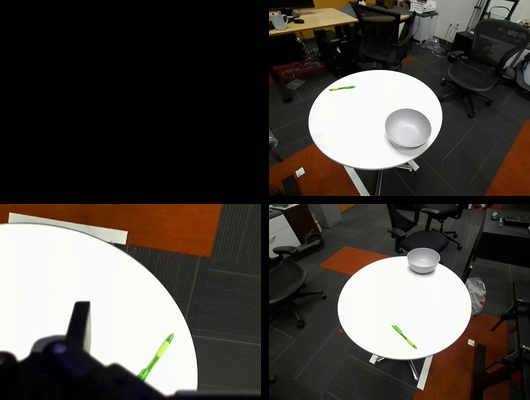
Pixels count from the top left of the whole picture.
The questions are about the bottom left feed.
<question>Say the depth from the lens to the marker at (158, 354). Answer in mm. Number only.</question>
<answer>642</answer>
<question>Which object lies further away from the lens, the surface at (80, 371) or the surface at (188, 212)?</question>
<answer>surface at (188, 212)</answer>
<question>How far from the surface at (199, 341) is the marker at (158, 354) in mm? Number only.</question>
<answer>987</answer>
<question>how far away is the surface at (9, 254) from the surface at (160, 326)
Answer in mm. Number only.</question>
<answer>287</answer>
